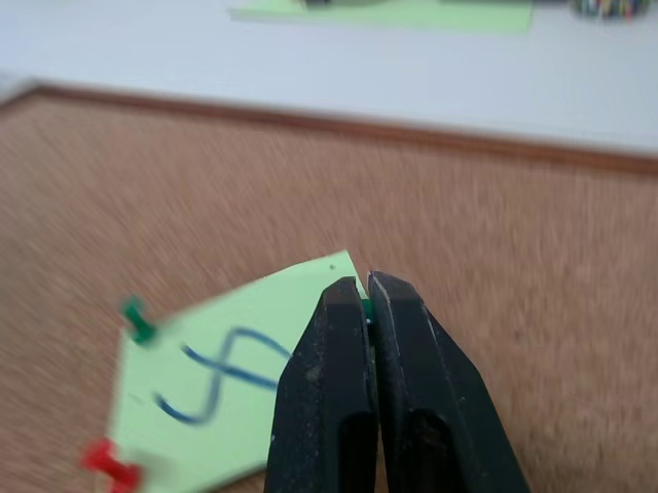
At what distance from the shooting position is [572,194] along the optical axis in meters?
0.164

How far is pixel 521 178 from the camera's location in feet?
0.570

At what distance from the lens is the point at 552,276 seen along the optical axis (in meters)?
0.134

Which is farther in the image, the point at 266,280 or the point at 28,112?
the point at 28,112

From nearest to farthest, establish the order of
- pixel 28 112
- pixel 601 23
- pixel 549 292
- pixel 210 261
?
pixel 549 292, pixel 210 261, pixel 28 112, pixel 601 23

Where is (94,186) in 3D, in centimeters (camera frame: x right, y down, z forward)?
(-11.0, -3.0, 19.2)

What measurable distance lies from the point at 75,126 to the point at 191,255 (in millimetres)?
151

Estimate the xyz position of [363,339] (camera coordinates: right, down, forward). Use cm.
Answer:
(0.7, 1.6, 7.2)

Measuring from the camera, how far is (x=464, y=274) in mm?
138

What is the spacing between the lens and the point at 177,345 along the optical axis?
0.410 feet

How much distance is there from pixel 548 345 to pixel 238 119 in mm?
190

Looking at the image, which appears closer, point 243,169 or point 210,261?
point 210,261

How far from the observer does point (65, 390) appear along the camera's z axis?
117 millimetres

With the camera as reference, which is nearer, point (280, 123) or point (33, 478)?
point (33, 478)

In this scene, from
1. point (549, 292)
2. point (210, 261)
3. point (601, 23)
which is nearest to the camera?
point (549, 292)

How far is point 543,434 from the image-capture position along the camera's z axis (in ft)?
0.327

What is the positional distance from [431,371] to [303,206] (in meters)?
0.114

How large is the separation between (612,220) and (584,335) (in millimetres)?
58

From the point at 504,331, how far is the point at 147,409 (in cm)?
10.4

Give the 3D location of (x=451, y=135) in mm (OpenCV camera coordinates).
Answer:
(62, -56, 201)

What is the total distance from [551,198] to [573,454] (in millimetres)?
101

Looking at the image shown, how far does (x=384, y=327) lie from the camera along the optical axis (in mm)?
78

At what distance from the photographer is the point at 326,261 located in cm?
14.5
